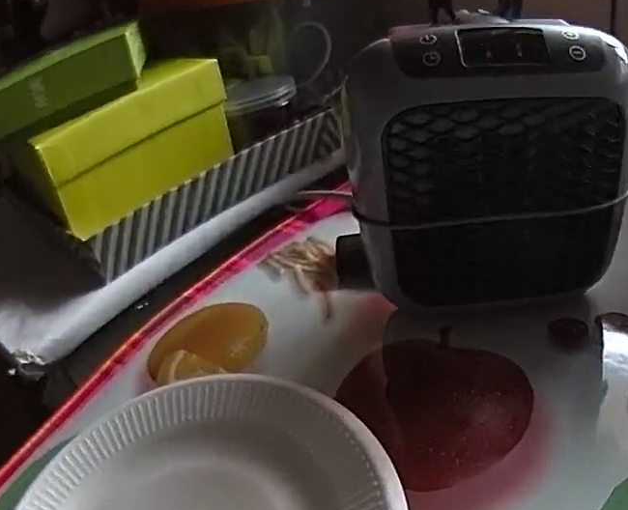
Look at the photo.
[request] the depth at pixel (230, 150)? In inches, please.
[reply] Around 19.0 inches.
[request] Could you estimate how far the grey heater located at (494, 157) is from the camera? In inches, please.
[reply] 8.6 inches from the camera.
